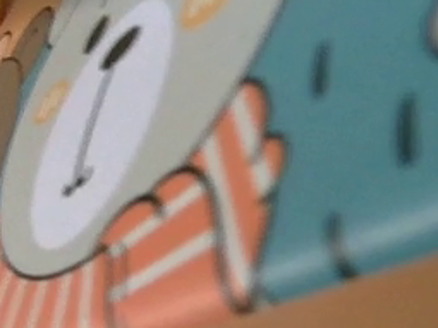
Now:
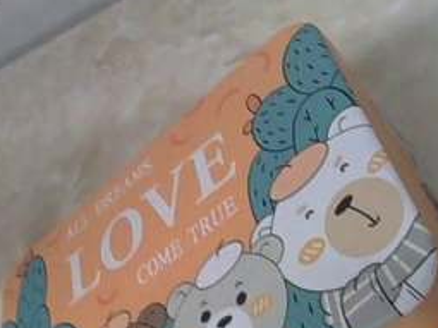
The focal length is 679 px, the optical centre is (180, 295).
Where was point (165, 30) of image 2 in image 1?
out of view
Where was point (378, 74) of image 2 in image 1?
out of view
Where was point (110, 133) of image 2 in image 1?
out of view
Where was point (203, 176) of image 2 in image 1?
out of view
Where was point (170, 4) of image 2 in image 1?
out of view
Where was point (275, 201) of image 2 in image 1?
out of view
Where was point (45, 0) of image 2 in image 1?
out of view
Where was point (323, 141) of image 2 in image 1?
out of view
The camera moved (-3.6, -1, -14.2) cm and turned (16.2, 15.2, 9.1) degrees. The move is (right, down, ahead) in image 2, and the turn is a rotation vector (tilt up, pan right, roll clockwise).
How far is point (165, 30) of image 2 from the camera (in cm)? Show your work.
Match in image 1: out of view, so can't triangulate
Depth ≈ 45.7 cm
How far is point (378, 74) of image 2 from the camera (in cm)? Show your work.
Match in image 1: out of view, so can't triangulate
Depth ≈ 30.0 cm
